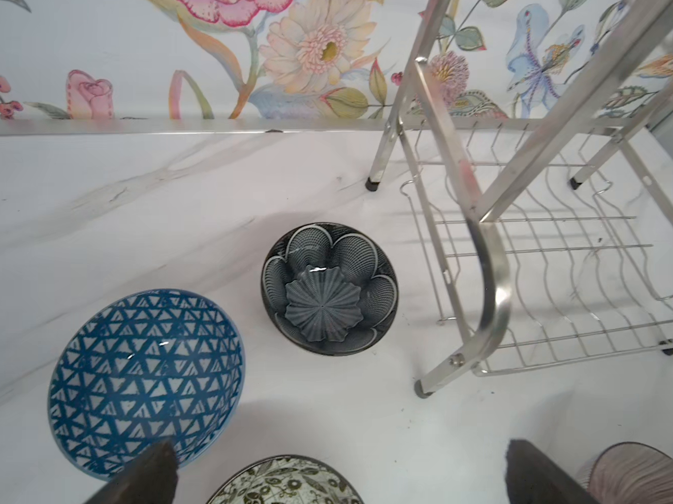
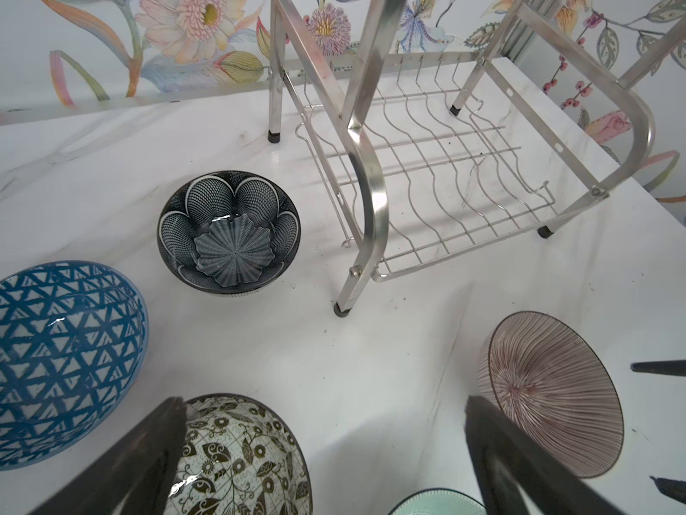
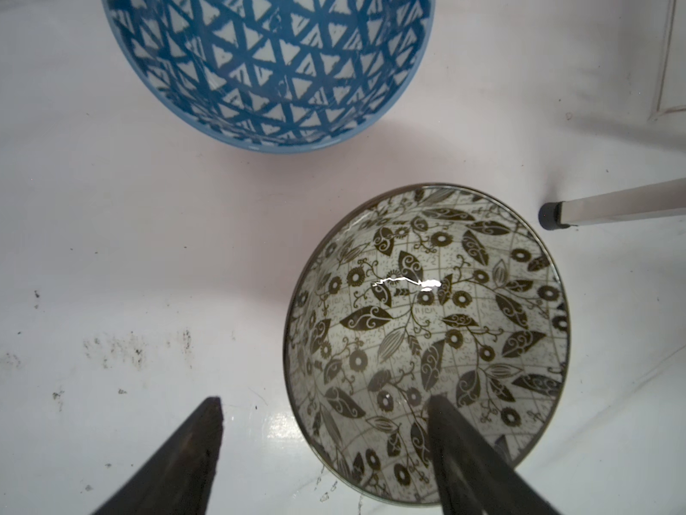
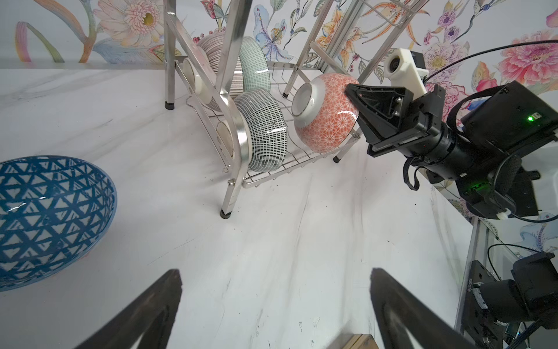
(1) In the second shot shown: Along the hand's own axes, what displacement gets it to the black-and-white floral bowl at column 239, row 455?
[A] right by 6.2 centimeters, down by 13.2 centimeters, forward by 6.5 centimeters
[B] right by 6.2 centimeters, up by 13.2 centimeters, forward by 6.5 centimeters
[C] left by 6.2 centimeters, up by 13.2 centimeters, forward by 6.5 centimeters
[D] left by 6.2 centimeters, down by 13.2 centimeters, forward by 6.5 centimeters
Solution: D
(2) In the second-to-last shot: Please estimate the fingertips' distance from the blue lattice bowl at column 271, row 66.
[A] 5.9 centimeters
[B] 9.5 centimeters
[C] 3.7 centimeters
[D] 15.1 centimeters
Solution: D
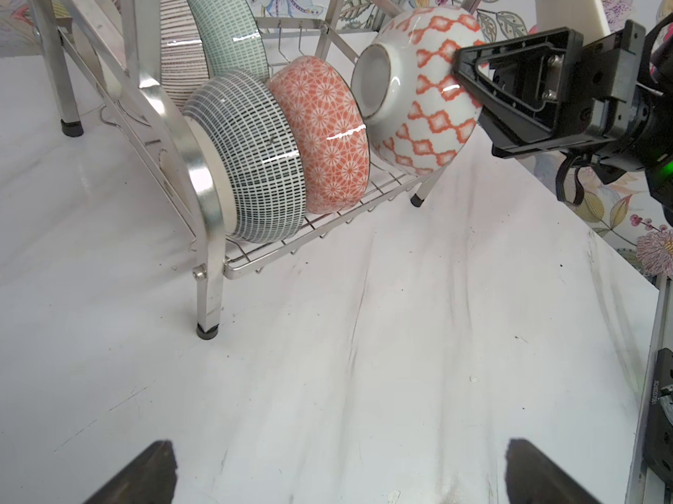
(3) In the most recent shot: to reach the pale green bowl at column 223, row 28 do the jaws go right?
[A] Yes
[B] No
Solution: B
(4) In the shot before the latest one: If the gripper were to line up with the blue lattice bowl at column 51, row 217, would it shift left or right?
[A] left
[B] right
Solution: A
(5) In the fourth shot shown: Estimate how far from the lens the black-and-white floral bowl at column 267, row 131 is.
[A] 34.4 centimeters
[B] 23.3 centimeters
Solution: B
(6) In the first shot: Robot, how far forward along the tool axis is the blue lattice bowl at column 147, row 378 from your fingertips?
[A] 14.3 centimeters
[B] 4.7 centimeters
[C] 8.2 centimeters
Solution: A
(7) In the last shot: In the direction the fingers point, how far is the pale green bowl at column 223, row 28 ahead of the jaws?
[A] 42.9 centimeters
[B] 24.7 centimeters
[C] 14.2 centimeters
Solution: B
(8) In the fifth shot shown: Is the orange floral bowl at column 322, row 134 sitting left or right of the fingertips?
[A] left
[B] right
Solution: A
